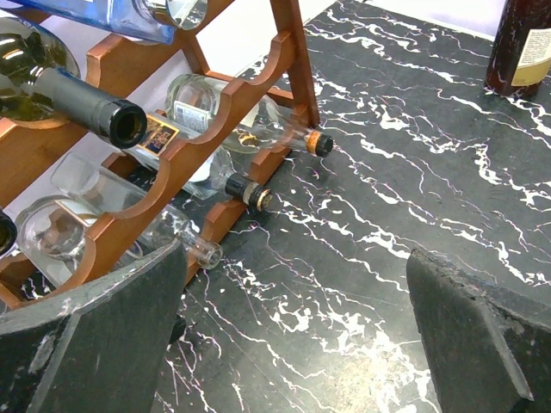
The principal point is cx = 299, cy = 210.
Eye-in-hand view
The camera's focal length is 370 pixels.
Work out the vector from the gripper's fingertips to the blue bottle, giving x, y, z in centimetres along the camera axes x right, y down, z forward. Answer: (-10.2, -14.5, 9.6)
